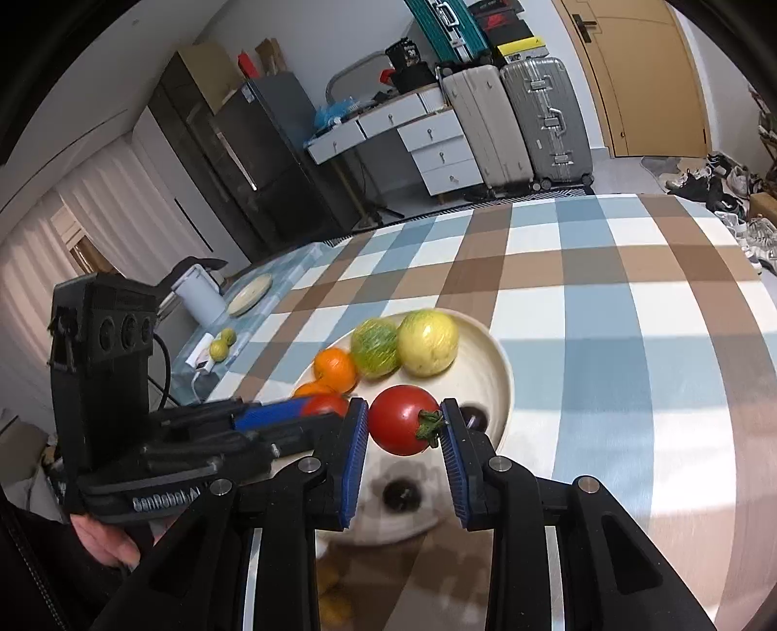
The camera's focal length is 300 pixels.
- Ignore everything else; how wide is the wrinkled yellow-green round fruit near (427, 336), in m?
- 0.046 m
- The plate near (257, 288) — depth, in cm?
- 95.6 cm
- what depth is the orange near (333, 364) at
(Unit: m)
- 0.254 m
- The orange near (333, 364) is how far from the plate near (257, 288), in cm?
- 85.6 cm
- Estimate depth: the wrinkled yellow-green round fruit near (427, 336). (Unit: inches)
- 8.6 in
